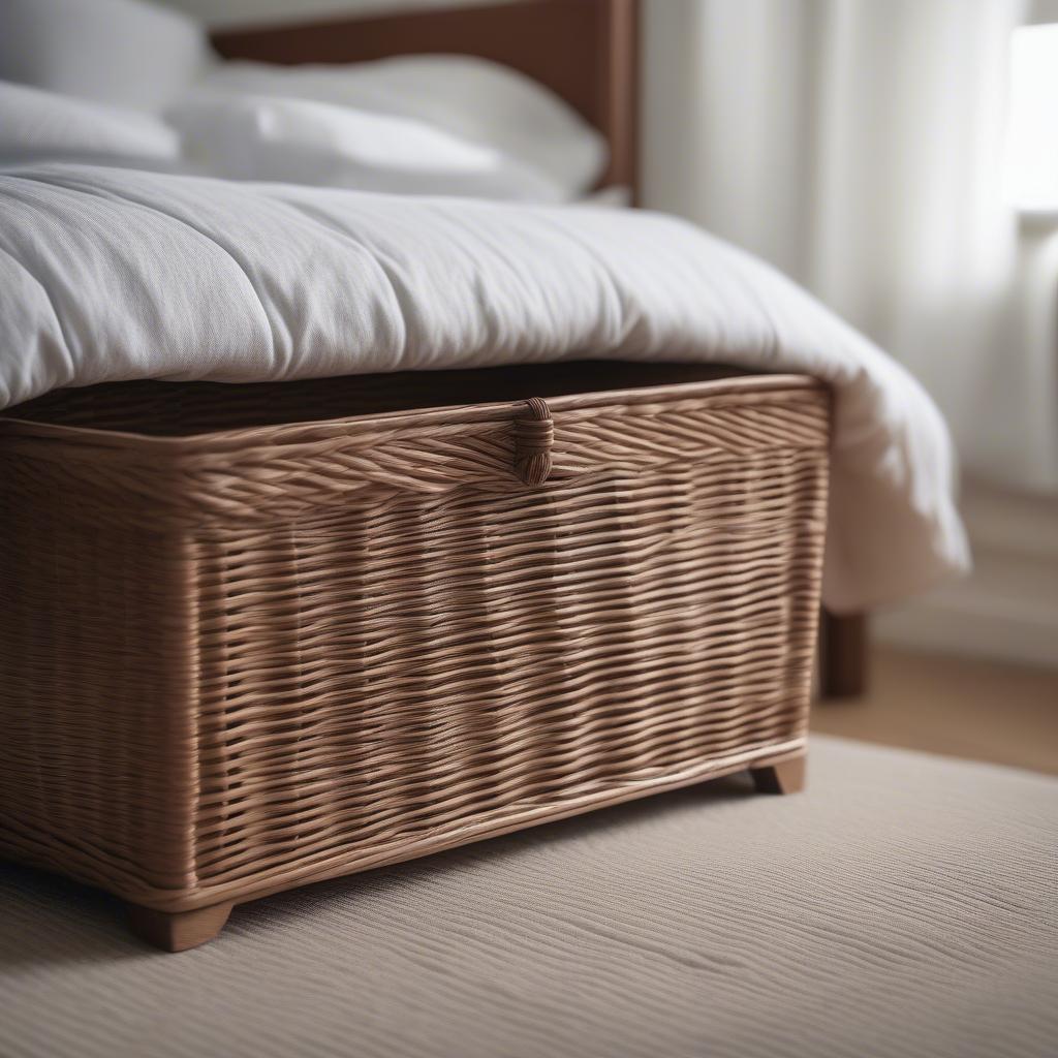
**Question:** Could you figure out which of point (719,438) and the white pillow at (446,105) is farther away?
**Answer:** I think the white pillow at (446,105).

**Question:** Could you figure out which of point (915,507) and the wooden foot of basket at (178,926) is farther away?
**Answer:** I think point (915,507).

**Question:** Could you figure out which of the rattan knot detail and point (383,29) is farther away?
**Answer:** I think point (383,29).

**Question:** How far is point (978,320) from me, looking through this camera?
**Answer:** The depth is 3.28m.

**Question:** Taking depth into account, what's the distance between the rattan knot detail at (533,442) and point (719,438)?
**Answer:** Roughly 0.28m.

